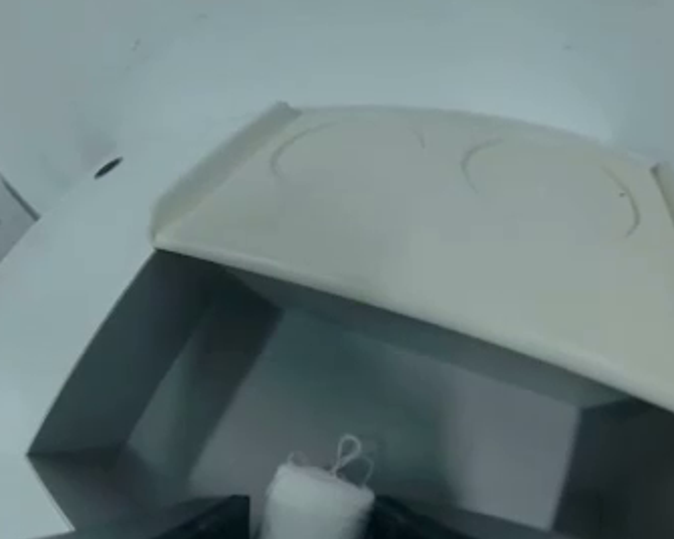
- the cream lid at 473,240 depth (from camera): 10 cm
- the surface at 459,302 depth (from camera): 9 cm
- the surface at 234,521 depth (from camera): 6 cm
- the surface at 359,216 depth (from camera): 12 cm
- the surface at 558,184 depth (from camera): 12 cm
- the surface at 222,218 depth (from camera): 14 cm
